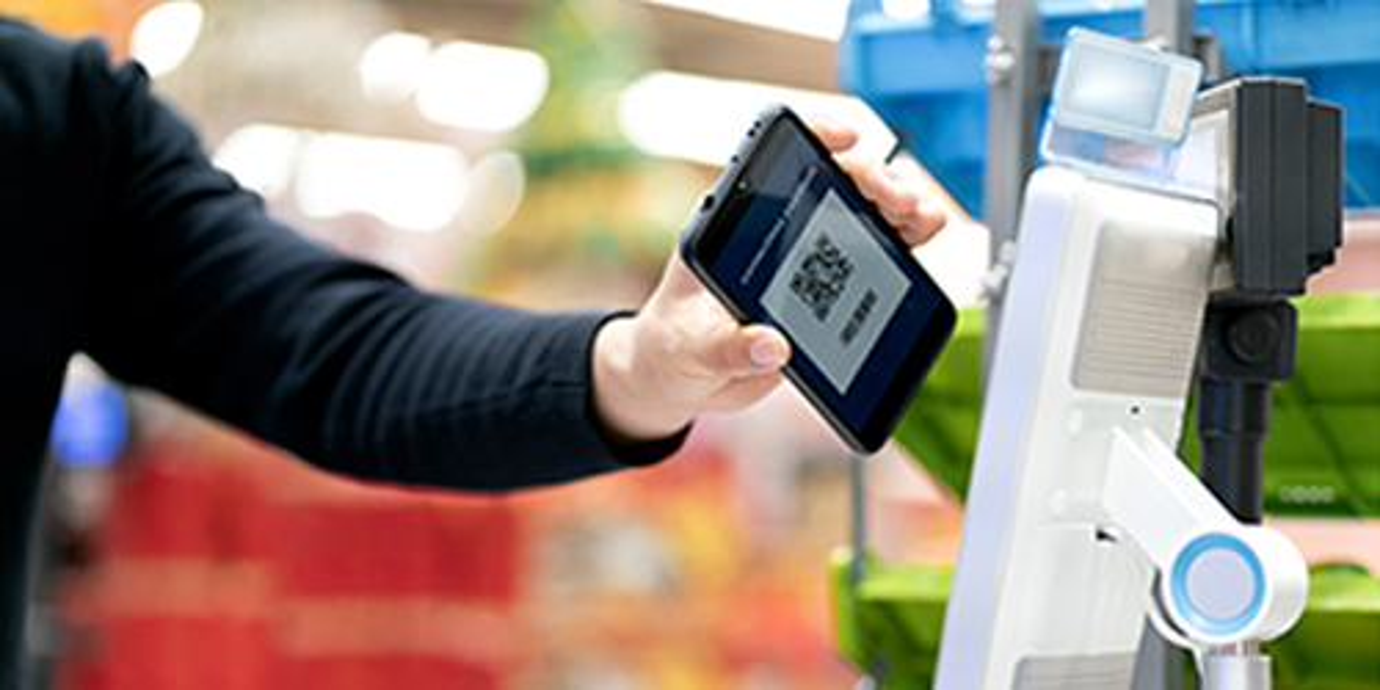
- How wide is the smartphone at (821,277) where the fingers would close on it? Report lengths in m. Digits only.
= 0.078
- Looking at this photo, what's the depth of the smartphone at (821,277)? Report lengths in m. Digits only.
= 0.973
